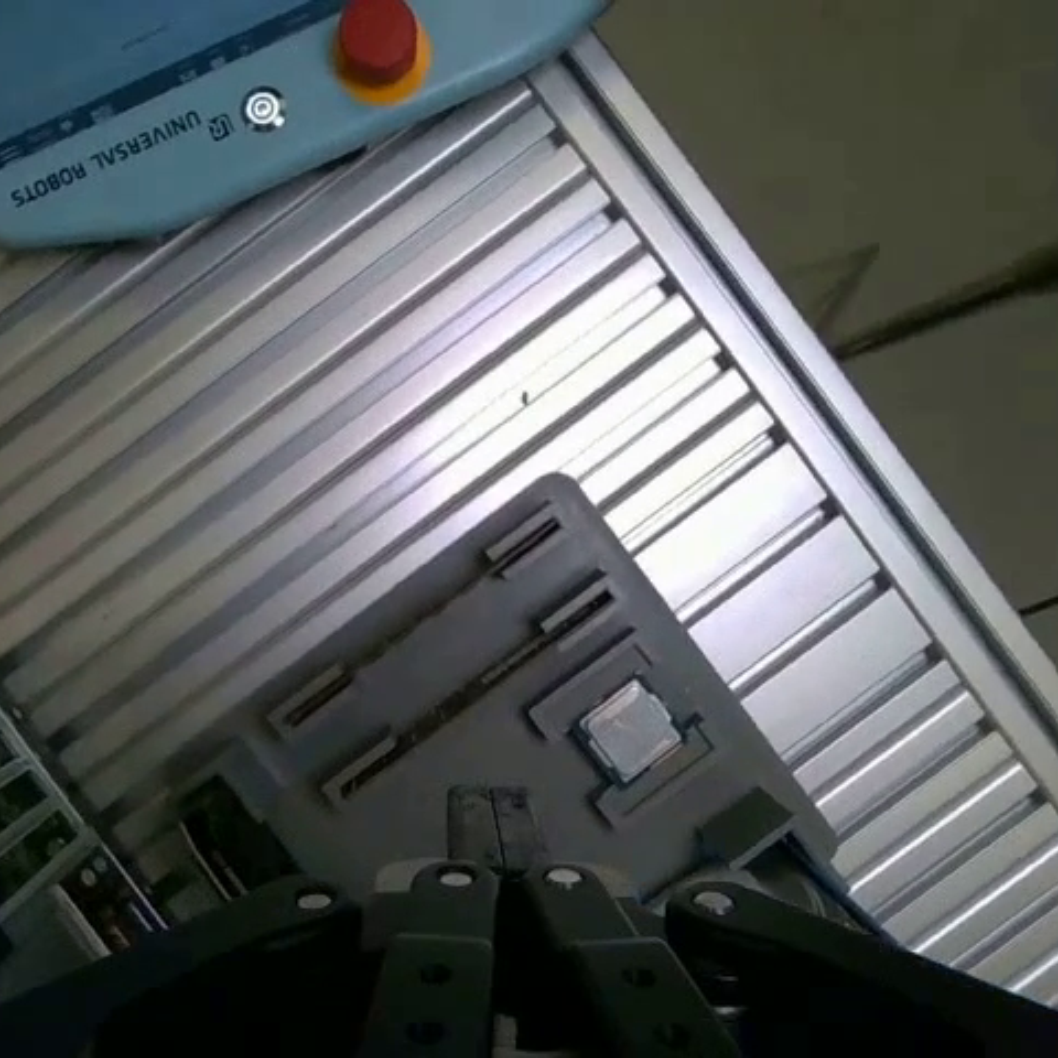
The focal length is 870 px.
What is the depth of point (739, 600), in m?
0.37
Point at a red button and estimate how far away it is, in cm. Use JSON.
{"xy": [393, 42], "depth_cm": 30.8}
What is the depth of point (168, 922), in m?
0.38
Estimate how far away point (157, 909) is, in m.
0.38
